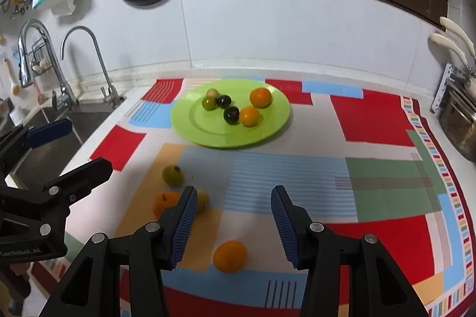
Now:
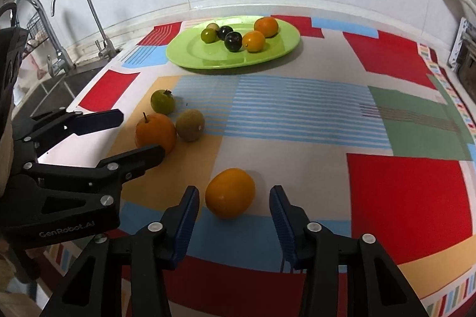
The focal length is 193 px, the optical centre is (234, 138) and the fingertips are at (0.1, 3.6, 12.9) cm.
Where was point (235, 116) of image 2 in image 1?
[233, 192]
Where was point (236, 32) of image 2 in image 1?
[234, 107]
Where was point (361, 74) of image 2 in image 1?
[341, 145]
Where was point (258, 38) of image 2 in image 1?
[253, 114]
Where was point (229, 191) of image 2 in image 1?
[229, 256]
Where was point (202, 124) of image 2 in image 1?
[208, 201]
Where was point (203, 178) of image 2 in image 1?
[208, 245]
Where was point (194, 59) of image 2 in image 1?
[196, 129]
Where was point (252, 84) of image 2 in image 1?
[247, 162]
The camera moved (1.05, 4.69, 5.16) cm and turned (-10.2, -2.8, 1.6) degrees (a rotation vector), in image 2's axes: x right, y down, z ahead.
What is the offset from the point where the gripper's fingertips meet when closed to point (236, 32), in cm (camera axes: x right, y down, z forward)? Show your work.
Match in image 1: (234, 107)
Lens distortion: too large to triangulate
Depth ≈ 25.1 cm
Right of the camera ≈ 0.4 cm
Down from the camera ≈ -15.4 cm
Offset = (right, down, depth) - fingertips = (0.4, -15.4, 25.1) - (0.1, 3.6, 12.9) = (0.3, -19.0, 12.2) cm
Between the fingers? no
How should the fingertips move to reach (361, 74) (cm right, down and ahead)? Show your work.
Match in image 1: (341, 145)
Lens distortion: too large to triangulate
Depth ≈ 21.5 cm
Right of the camera ≈ 17.8 cm
Down from the camera ≈ -8.9 cm
Offset = (right, down, depth) - fingertips = (17.8, -8.9, 21.5) - (0.1, 3.6, 12.9) = (17.7, -12.5, 8.6) cm
Between the fingers? no
